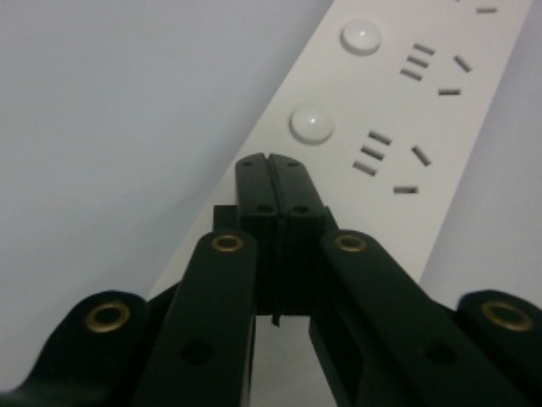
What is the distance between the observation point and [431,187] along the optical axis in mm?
122

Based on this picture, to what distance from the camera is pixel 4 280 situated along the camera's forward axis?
132 millimetres

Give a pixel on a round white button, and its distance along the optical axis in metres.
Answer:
[312,124], 0.126 metres

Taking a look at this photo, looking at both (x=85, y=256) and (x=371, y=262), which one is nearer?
(x=371, y=262)

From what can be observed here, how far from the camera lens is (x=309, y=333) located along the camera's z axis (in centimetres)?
8.6

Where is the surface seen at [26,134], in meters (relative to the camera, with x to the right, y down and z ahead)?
(-0.110, -0.031, 0.155)

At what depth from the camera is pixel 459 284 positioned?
14.2 cm

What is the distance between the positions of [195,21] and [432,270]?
0.16 meters

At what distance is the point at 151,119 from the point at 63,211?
0.178ft

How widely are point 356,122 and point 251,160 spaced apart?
4.4 centimetres

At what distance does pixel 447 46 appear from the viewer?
0.14 meters

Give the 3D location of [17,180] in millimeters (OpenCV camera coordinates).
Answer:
(-108, -10, 147)

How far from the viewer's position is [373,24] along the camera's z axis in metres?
0.14

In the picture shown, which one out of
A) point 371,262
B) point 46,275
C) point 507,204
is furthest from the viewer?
point 507,204

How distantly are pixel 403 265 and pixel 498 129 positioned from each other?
9.5 cm

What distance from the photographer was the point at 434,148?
0.417 ft

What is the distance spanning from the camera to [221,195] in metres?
0.11

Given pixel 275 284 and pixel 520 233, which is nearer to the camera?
pixel 275 284
